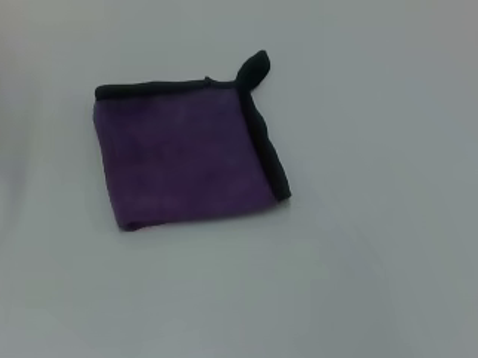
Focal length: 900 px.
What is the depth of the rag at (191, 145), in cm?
59.3
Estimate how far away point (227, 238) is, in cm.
56.3
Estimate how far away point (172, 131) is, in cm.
60.1
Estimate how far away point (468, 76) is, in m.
0.635
